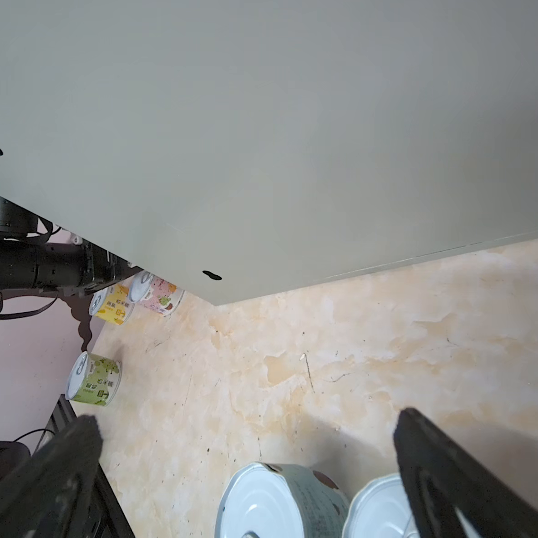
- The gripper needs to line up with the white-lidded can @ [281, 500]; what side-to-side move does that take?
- right 2 cm
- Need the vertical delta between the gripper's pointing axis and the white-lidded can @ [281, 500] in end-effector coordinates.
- down 12 cm
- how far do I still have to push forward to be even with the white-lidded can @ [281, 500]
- about 4 cm
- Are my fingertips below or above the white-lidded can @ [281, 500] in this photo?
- above
